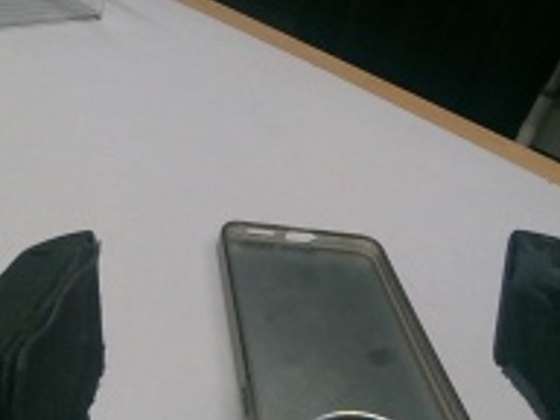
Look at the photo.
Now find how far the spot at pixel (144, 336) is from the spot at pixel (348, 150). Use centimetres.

21.6

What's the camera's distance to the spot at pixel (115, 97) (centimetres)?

38.2

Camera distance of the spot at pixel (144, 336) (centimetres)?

23.0

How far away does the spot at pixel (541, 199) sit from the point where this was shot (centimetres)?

41.5

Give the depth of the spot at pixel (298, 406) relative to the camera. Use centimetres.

22.0

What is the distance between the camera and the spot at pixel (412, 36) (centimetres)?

179.4

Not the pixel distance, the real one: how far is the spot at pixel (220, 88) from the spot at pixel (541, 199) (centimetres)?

22.1

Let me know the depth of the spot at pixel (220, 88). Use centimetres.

43.3

